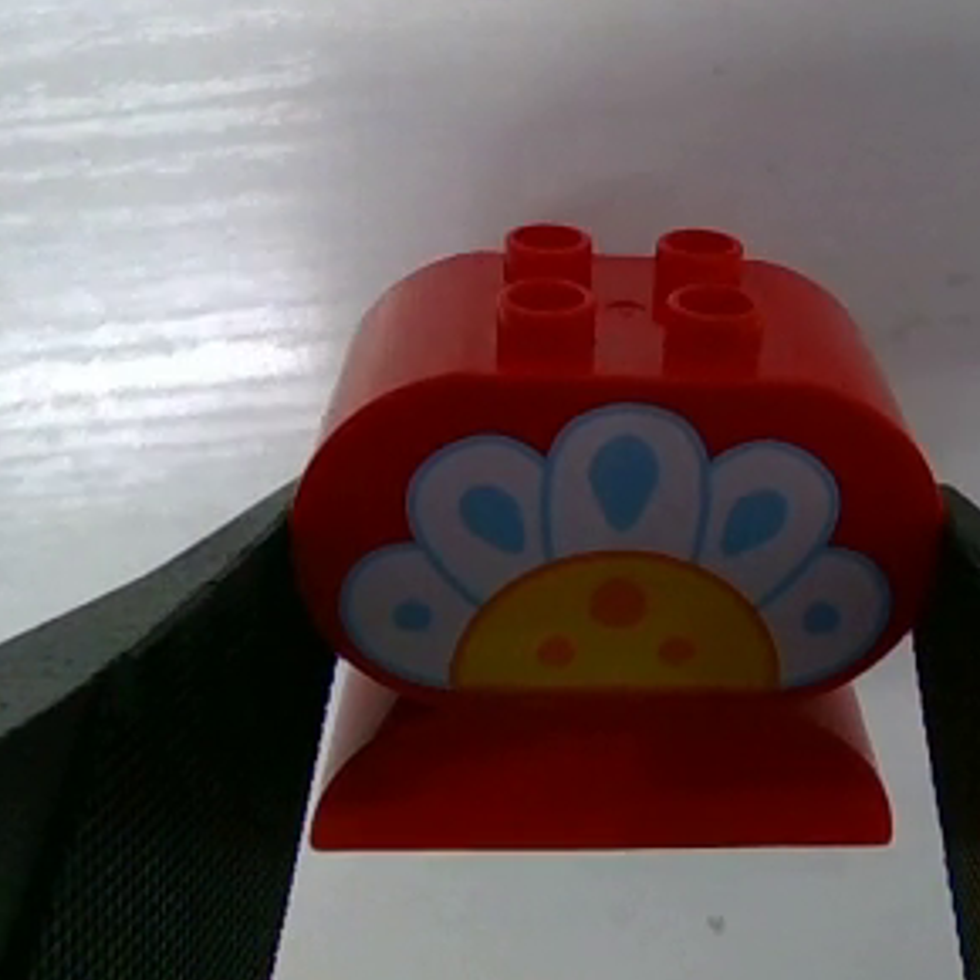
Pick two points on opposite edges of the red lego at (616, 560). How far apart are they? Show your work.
Actual span ≈ 5.8 cm
Edges: (616, 258), (616, 846)
Span in the image = 846 − 258 = 588 px
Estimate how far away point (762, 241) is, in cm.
18.6
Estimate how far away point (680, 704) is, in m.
0.130
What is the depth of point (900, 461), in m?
0.120
